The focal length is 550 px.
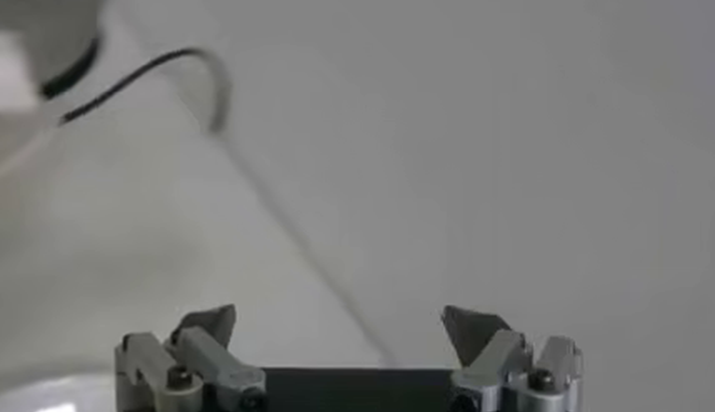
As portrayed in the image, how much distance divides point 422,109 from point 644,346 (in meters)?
0.238

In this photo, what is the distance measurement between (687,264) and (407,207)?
0.214 meters

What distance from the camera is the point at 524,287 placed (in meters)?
0.445

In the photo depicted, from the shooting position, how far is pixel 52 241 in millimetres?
357

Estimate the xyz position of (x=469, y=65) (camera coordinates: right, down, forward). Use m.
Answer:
(0.088, -0.112, 0.439)

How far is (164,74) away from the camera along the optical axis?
49.8 cm

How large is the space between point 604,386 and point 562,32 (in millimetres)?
255

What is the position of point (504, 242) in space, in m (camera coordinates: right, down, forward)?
(0.117, 0.029, 0.452)

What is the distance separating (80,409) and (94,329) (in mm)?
45

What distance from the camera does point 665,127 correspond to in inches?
14.23

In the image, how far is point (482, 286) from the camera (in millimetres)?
470

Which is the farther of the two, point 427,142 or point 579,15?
point 427,142

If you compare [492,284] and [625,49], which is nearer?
[625,49]

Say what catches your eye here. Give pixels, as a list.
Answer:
- black cord (147, 69)

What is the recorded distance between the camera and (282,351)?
41.5cm

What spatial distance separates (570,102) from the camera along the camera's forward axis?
405mm

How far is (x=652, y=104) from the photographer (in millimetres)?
367

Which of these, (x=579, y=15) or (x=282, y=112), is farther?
(x=282, y=112)
